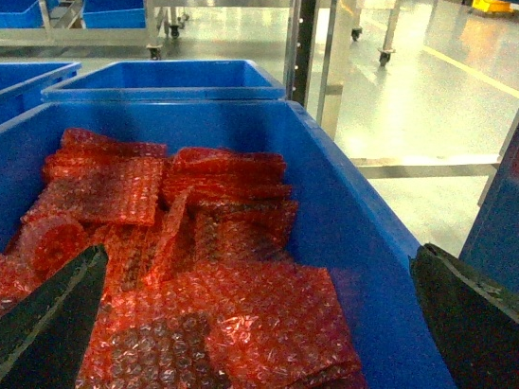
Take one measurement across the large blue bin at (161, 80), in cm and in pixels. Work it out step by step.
Physical size ≈ 34.4 cm
Edges: (66, 81), (275, 79)
Apparent size = √((275 − 66)² + (81 − 79)²) = 209 px
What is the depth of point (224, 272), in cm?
27.6
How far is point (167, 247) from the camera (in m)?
0.320
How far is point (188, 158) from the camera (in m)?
0.443
